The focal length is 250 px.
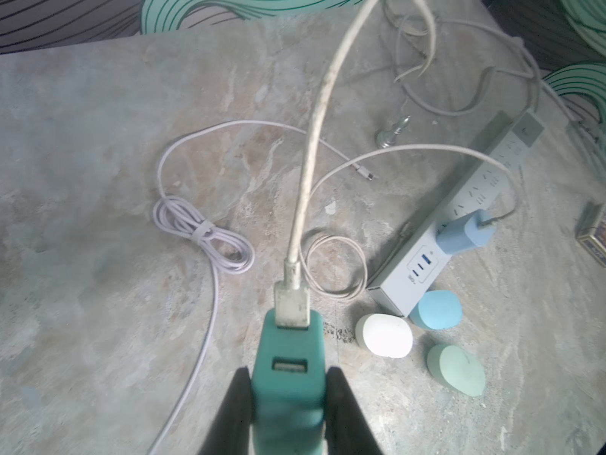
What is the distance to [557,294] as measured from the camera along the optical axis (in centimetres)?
39.8

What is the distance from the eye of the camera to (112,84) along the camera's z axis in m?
0.302

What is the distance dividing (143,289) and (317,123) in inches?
9.76

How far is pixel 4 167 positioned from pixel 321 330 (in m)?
0.365

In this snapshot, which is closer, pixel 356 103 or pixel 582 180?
pixel 356 103

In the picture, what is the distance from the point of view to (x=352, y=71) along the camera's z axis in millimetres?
419

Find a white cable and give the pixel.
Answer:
[314,137]

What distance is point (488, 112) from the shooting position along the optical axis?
0.481 meters

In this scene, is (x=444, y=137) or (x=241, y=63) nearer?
(x=241, y=63)

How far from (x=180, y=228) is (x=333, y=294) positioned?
7.33 inches

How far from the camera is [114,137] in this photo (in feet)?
0.931

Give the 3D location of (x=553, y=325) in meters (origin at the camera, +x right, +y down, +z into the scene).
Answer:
(0.347, 0.128, 0.379)

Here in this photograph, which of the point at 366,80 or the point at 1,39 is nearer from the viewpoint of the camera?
the point at 1,39

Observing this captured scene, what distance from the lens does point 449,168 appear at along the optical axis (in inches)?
16.27

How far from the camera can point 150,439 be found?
0.217 m

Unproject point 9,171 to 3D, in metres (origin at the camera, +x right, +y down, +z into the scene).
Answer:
(-0.306, -0.055, 0.244)

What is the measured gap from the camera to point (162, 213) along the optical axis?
0.882ft
